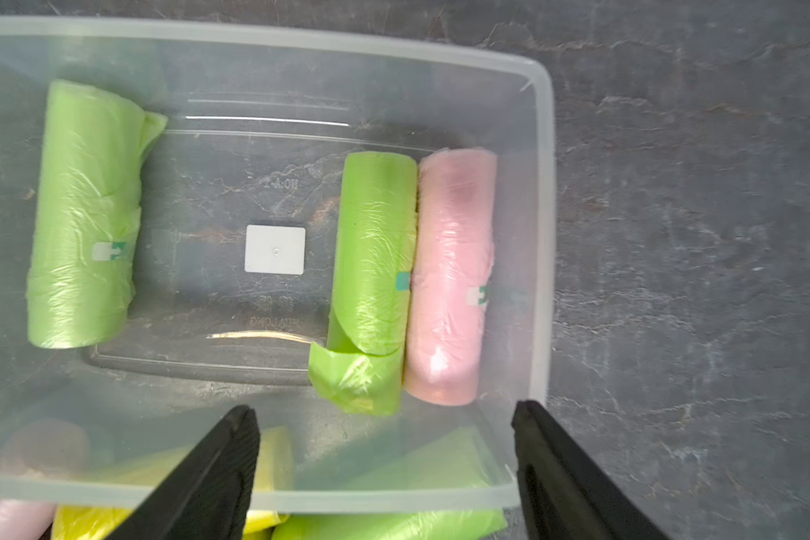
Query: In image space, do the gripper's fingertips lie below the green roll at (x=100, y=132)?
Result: yes
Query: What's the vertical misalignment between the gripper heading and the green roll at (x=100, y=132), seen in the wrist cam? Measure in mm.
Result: up by 42
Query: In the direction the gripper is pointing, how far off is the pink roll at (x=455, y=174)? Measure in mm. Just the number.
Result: 138
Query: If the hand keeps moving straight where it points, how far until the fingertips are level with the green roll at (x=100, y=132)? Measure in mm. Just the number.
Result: 147
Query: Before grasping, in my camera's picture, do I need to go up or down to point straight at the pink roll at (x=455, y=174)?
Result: up
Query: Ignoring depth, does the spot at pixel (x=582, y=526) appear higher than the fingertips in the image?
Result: no
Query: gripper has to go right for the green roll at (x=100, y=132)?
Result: no
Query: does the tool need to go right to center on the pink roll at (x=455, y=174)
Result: yes
